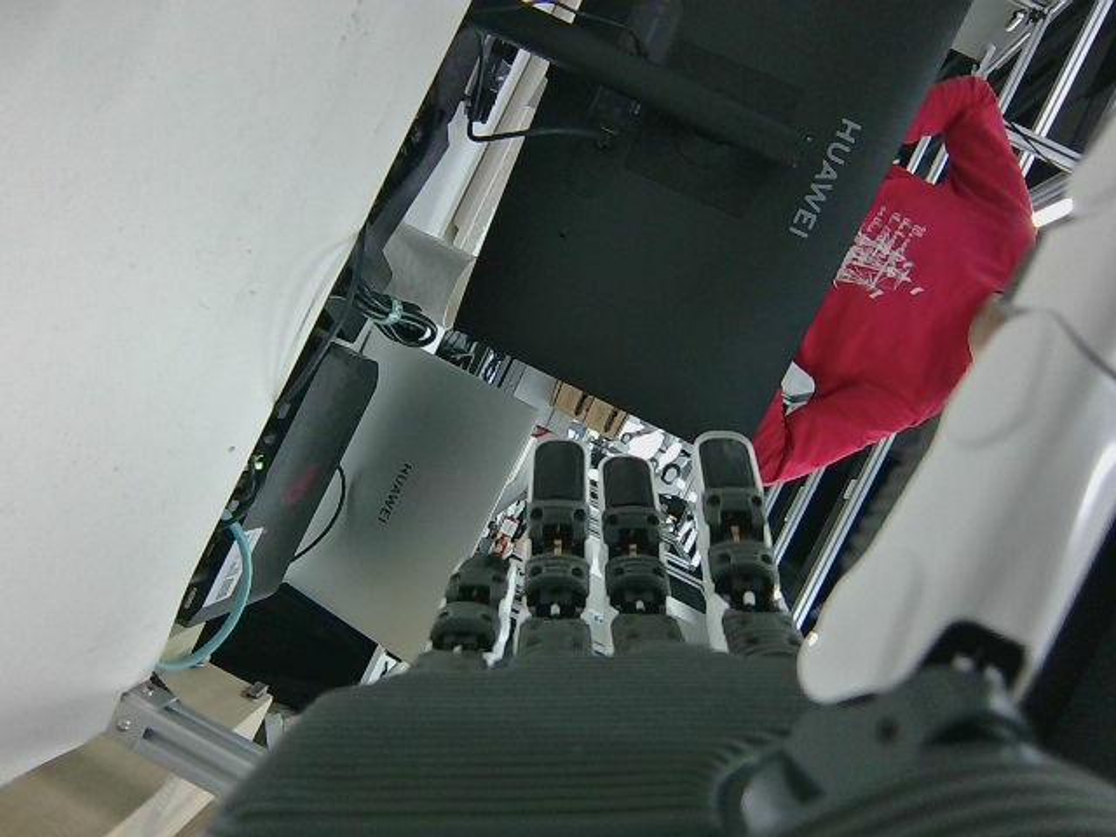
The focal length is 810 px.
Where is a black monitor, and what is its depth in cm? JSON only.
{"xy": [698, 194], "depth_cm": 71.5}
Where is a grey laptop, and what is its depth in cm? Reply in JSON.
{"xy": [410, 490], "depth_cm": 87.0}
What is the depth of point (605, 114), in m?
0.724
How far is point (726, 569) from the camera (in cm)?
19.5
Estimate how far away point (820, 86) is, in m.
0.687
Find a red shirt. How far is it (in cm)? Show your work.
Pixel: (890, 297)
Edges: (827, 465), (1004, 121)
Apparent size = √((1004 - 827)² + (465 - 121)²) = 387 px
Real size ≈ 59.7 cm
Depth = focal length × real size / apparent size = 810 × 59.7 / 387 = 125.0 cm
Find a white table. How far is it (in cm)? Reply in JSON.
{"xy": [159, 297], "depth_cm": 37.4}
